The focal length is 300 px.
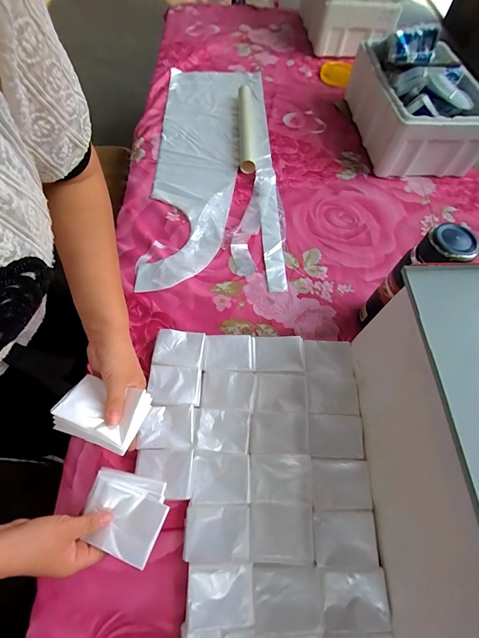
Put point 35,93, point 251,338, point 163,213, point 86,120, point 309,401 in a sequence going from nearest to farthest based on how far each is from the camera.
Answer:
1. point 35,93
2. point 86,120
3. point 309,401
4. point 251,338
5. point 163,213

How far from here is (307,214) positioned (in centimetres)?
72.9

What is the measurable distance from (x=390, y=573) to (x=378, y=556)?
0.069 feet

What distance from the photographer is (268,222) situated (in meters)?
0.719

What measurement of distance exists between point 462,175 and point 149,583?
106.2 cm

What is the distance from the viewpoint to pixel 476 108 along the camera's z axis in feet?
1.801

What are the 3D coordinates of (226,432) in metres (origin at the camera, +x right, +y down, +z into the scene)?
(-0.021, 0.180, 0.481)

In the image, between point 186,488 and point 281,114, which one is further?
point 281,114

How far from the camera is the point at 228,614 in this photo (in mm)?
377

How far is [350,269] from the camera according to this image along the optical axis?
677 millimetres

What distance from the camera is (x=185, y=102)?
2.958 ft

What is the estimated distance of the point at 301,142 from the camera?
834 mm

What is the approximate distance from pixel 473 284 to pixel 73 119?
45.3cm

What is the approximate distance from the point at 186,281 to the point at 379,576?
0.565m

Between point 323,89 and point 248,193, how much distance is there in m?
0.406

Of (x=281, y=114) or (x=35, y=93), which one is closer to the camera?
(x=35, y=93)

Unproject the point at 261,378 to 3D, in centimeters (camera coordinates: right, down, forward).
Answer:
(3.7, 10.3, 52.0)

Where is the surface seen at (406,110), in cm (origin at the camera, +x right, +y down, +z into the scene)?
(34.4, -43.2, 62.8)

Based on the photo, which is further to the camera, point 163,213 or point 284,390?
point 163,213

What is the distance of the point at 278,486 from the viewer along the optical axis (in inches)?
17.39

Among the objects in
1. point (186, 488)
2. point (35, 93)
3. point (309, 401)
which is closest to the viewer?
point (35, 93)

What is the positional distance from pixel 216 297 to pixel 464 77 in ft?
1.936

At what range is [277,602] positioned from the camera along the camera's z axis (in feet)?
1.266
